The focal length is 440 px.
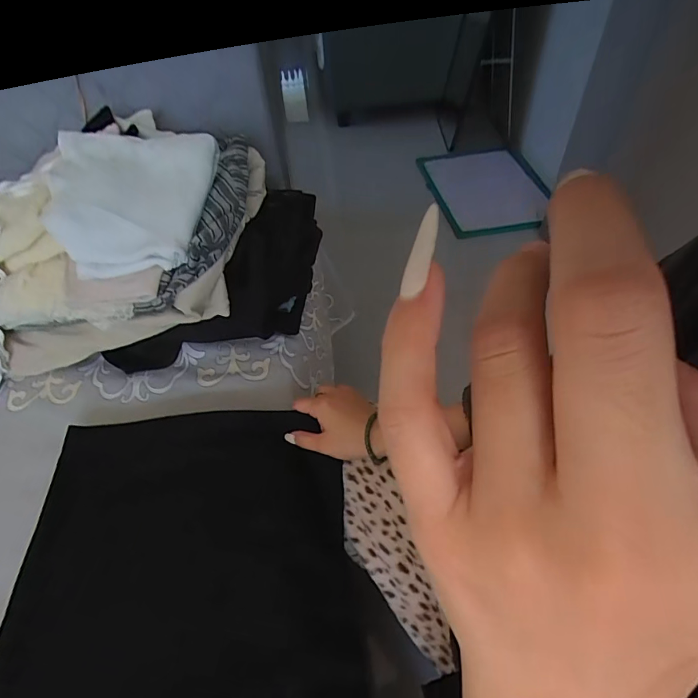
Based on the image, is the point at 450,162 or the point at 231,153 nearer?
the point at 231,153

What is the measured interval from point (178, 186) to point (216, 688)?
548 mm

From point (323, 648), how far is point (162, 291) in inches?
16.52

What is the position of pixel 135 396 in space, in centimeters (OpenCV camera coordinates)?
(-30.1, 6.6, 62.7)

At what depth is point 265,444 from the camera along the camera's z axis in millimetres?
567

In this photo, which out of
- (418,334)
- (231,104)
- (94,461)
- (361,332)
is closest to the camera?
(418,334)

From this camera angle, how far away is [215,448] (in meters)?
0.567

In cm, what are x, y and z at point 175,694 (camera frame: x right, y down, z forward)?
(-15.8, 31.4, 40.4)

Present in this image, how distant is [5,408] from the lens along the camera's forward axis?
25.41 inches

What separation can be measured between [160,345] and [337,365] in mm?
796

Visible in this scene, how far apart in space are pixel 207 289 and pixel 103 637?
0.377m

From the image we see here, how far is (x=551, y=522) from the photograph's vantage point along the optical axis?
0.088m

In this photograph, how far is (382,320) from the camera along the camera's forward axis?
1.313m

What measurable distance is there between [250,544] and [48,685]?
0.692 ft

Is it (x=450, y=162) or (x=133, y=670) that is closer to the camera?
(x=133, y=670)

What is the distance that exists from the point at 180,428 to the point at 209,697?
286 millimetres

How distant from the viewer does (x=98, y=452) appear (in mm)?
560

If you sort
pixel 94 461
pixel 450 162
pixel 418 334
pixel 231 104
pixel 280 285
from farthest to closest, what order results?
pixel 450 162
pixel 231 104
pixel 280 285
pixel 94 461
pixel 418 334

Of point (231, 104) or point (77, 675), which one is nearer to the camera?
point (77, 675)

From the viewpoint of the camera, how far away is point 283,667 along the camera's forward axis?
0.424 m

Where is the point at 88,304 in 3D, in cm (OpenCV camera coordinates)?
(-31.7, -5.5, 54.1)

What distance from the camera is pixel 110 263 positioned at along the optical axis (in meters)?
0.527

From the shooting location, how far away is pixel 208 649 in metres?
0.425
